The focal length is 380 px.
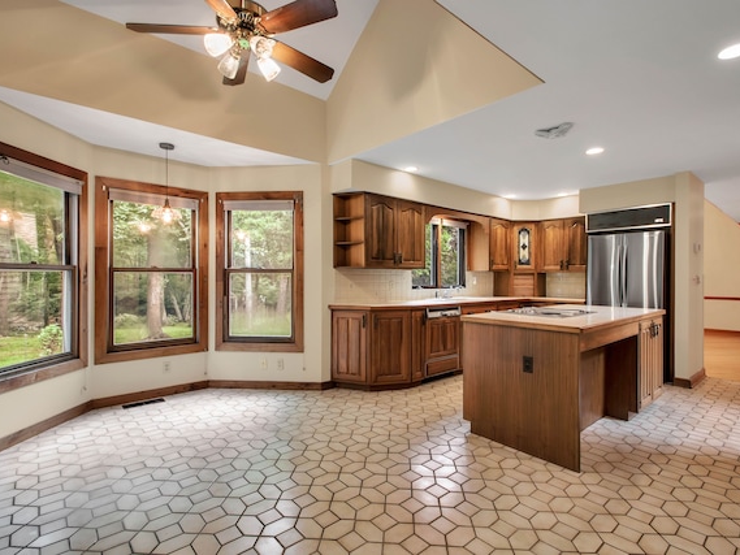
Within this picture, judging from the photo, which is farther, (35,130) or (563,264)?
(563,264)

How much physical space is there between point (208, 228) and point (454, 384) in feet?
11.1

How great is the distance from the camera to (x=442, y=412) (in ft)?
11.6

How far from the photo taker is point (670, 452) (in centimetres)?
273

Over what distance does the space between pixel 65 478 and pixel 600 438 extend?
3757mm

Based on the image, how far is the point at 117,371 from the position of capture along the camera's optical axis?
3796mm

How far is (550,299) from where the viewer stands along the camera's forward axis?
5913mm

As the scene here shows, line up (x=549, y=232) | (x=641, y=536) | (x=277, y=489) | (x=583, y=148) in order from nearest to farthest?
(x=641, y=536), (x=277, y=489), (x=583, y=148), (x=549, y=232)

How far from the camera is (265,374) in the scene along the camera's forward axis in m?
4.34

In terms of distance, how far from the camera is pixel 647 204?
4.81 metres

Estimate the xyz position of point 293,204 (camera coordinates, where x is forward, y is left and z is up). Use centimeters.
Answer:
(432, 87, 82)

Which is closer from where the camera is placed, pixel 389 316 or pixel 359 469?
pixel 359 469

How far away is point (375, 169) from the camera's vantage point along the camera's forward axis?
14.4ft

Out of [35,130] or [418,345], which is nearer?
[35,130]

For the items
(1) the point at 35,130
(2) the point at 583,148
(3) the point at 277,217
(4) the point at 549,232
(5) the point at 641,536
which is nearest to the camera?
(5) the point at 641,536

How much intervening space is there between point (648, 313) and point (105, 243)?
509cm

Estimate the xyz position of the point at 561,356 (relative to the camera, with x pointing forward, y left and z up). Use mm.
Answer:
(2546, -1275, -529)

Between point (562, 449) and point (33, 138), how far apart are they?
4573 mm

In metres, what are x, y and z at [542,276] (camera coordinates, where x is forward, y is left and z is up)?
(6.61, -2.99, 0.02)

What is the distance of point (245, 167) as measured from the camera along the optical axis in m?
4.34

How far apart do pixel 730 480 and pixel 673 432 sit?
2.58 ft

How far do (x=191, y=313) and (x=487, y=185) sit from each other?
4202mm

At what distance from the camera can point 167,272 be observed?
4129 mm
